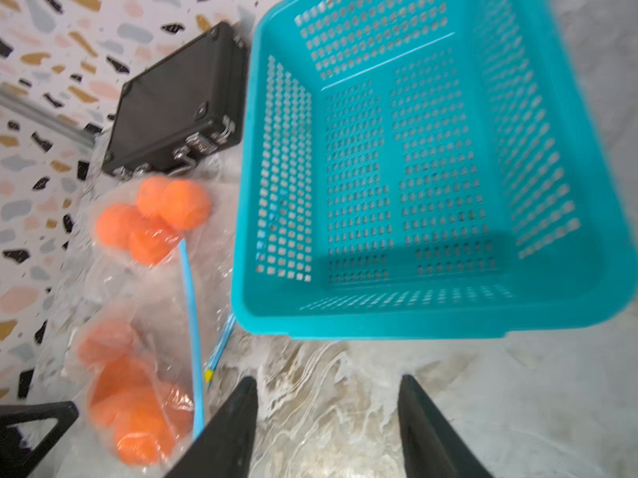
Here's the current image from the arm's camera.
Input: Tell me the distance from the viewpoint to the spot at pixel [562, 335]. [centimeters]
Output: 20.6 cm
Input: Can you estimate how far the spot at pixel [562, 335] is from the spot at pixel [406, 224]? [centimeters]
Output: 15.2 cm
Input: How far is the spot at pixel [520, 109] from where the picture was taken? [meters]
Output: 0.201 m
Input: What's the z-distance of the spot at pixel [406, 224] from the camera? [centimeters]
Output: 28.5 cm
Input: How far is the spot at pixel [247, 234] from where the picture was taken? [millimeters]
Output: 250 mm
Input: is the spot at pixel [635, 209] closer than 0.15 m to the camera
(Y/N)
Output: N
